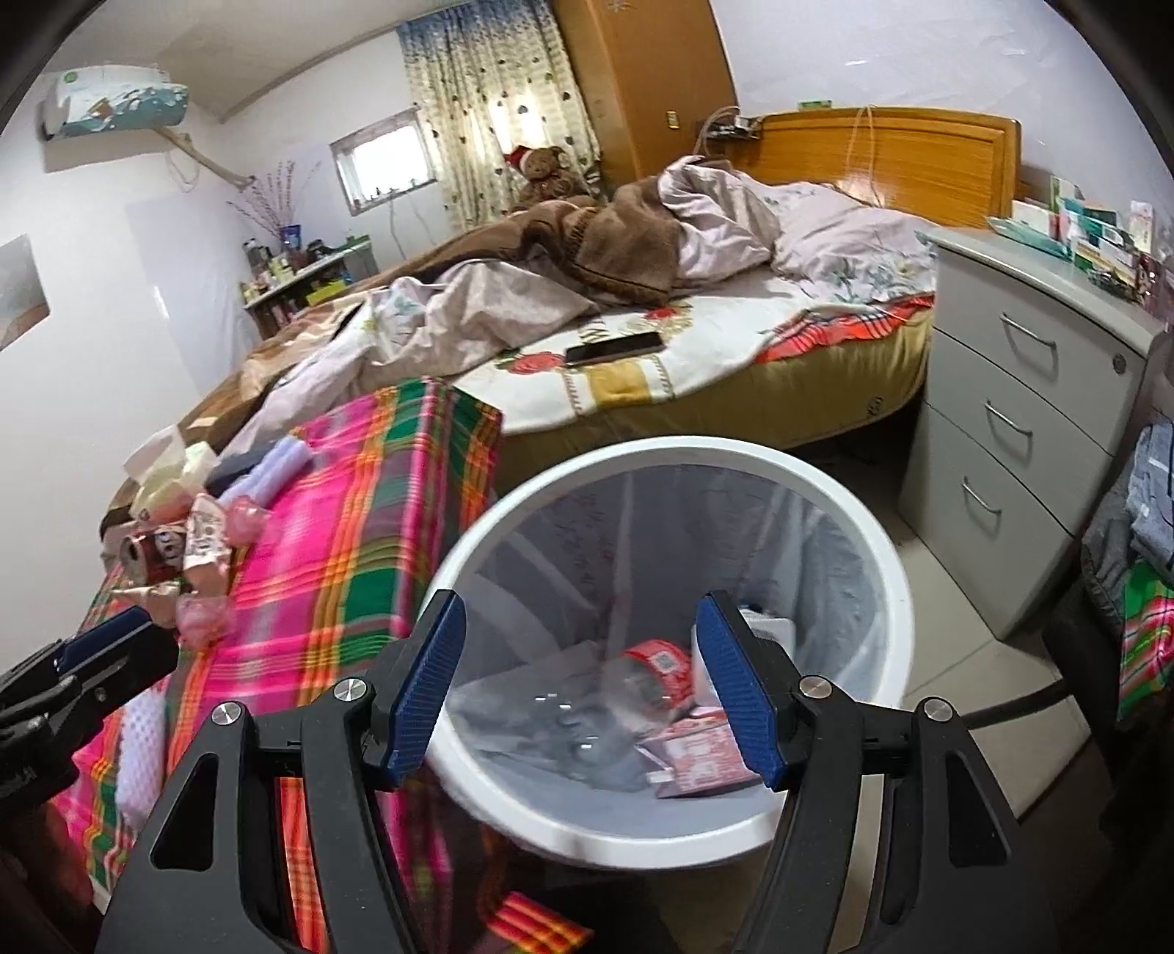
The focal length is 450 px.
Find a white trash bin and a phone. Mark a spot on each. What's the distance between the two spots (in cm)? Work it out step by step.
White trash bin: pixel (609, 548), depth: about 32.4 cm
Phone: pixel (646, 343), depth: about 69.0 cm
Difference across the image: about 28.8 cm
Depth difference = 69.0 - 32.4 = 36.6 cm
Total distance = sqrt(difference across the image^2 + depth difference^2) = sqrt(28.8^2 + 36.6^2) = 46.6 cm
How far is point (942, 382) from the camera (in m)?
0.542
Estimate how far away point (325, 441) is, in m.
0.442
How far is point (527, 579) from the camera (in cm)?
29.3
